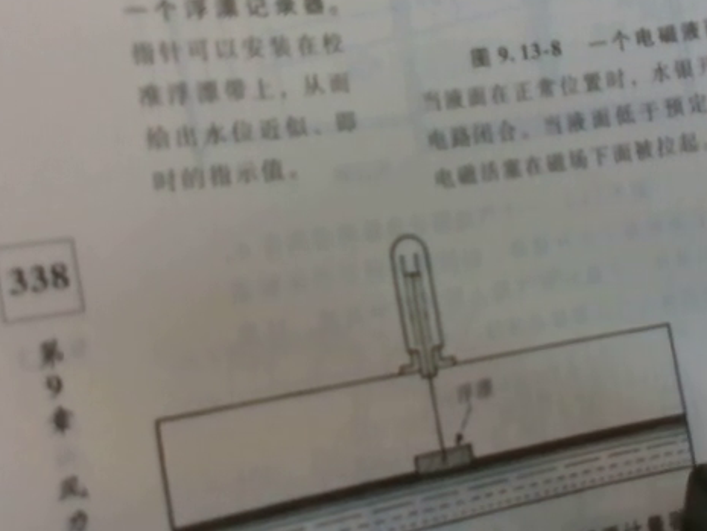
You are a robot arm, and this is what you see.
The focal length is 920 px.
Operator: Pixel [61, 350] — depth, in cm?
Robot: 10.8 cm
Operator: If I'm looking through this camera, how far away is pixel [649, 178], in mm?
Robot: 125 mm
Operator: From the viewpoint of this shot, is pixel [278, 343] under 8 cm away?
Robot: no
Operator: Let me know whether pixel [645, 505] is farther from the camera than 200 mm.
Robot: no
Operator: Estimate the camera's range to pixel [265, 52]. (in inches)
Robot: 4.6 in
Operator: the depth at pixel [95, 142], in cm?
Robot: 11.2 cm
